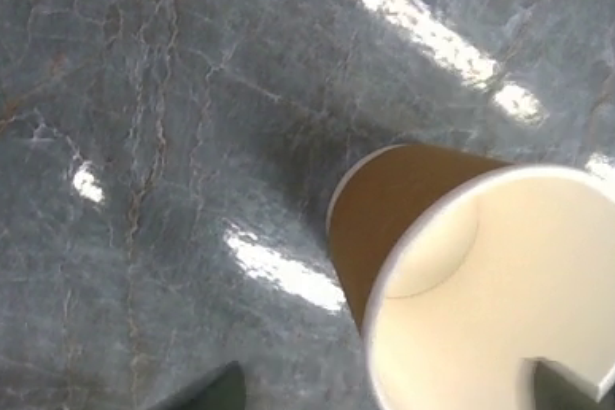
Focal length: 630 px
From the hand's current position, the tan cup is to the right.
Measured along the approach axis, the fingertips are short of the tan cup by 88 mm.
